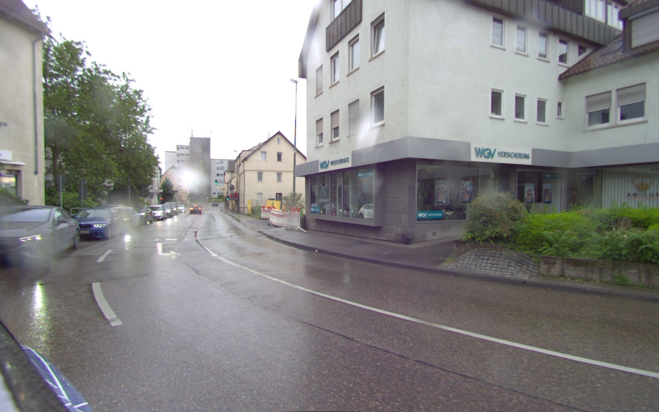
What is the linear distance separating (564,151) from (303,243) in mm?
11518

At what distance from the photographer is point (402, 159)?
1157 centimetres

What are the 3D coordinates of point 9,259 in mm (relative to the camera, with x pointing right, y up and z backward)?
(-7640, -1281, -8316)

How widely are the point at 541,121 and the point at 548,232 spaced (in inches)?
406

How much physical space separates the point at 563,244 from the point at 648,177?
31.8ft

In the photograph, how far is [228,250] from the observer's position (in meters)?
12.4

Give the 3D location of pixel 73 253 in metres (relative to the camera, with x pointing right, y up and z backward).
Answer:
(-8.15, -1.54, -11.11)

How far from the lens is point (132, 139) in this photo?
3387 centimetres

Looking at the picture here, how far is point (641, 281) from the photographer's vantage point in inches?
250

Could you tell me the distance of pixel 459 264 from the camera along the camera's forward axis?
8.43 metres

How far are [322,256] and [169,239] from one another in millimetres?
9168

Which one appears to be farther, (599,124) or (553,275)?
(599,124)

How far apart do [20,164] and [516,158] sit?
25.1 meters

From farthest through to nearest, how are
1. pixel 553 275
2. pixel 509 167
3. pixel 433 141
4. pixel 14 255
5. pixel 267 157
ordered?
1. pixel 267 157
2. pixel 509 167
3. pixel 433 141
4. pixel 14 255
5. pixel 553 275

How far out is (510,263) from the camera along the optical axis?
25.6 feet

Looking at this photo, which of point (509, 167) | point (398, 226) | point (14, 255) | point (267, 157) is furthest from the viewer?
point (267, 157)

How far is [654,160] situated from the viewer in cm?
1223

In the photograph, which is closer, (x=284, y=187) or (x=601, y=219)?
(x=601, y=219)

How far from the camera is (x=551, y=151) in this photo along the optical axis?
14.1 m

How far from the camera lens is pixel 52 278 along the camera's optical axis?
718 centimetres

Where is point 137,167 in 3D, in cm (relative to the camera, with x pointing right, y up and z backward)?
(-1858, 357, -3400)

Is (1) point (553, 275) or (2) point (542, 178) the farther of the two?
(2) point (542, 178)

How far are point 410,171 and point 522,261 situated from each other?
16.5ft
